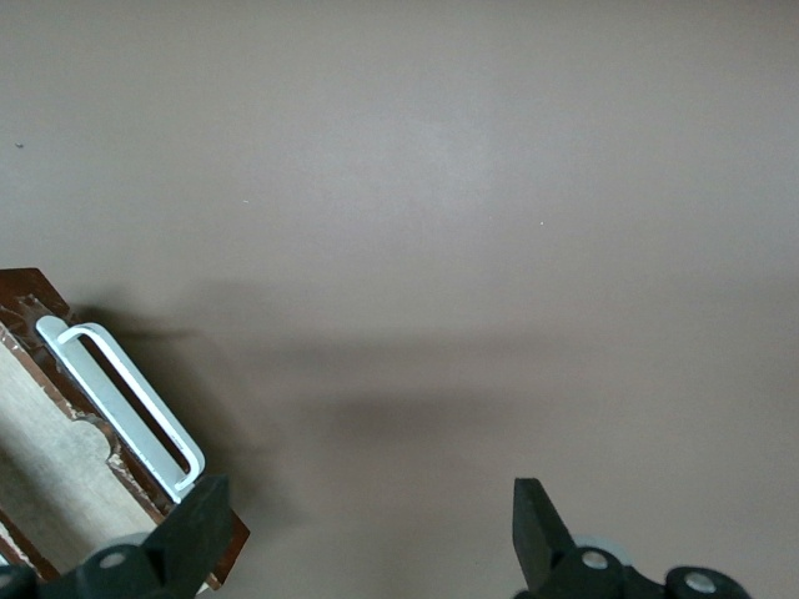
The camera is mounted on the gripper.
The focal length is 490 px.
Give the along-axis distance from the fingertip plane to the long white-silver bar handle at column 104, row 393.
25.3 centimetres

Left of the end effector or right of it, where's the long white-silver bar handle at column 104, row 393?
Left

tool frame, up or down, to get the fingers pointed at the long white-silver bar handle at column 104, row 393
Down

